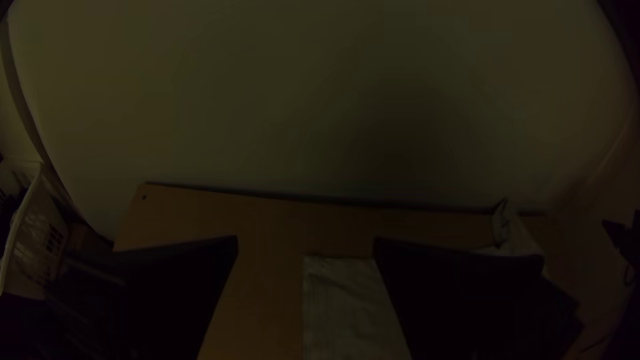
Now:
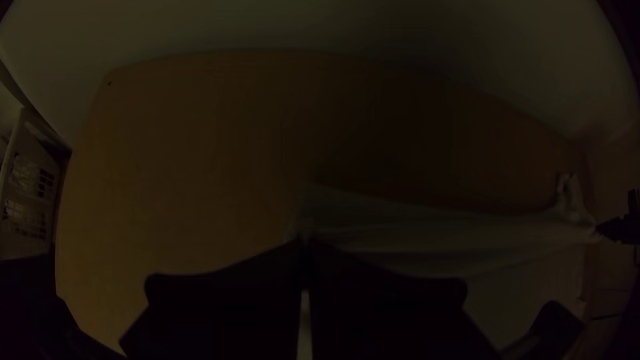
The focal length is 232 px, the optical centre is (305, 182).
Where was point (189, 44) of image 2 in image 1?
[211, 178]
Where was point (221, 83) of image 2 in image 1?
[239, 221]
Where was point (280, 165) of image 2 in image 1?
[283, 287]
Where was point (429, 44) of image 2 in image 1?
[394, 181]
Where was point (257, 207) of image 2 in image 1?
[269, 313]
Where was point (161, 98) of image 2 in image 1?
[193, 225]
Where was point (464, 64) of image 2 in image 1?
[423, 188]
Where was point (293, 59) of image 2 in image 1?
[290, 204]
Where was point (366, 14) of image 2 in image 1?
[345, 167]
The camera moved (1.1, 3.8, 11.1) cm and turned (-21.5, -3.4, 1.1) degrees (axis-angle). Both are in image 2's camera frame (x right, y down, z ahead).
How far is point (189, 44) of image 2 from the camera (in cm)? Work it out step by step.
Match in image 1: (211, 178)
Lens distortion: too large to triangulate
Depth by eye ≈ 22.0 cm
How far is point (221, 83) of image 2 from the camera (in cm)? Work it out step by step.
Match in image 1: (239, 221)
Lens distortion: too large to triangulate
Depth by eye ≈ 20.6 cm
